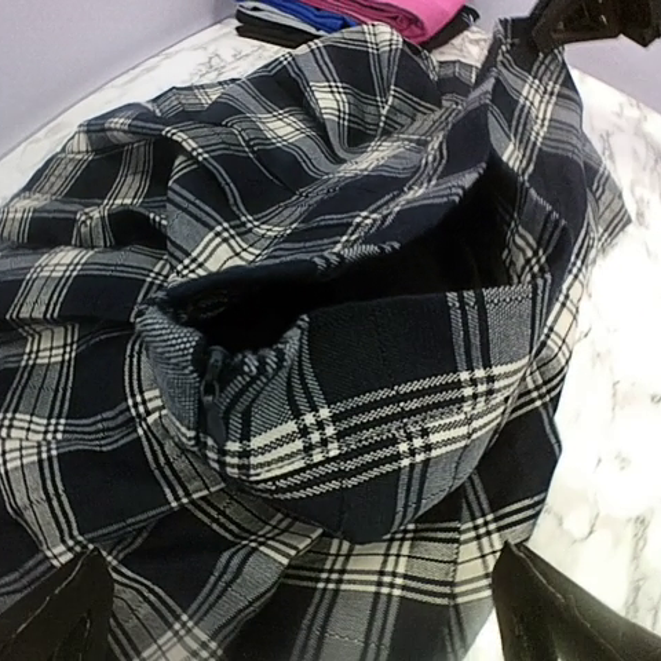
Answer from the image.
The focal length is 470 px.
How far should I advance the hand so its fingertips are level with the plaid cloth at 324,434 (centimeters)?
The plaid cloth at 324,434: 4.4 centimeters.
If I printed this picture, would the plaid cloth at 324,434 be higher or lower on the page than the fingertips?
In the picture, the plaid cloth at 324,434 appears higher than the fingertips.
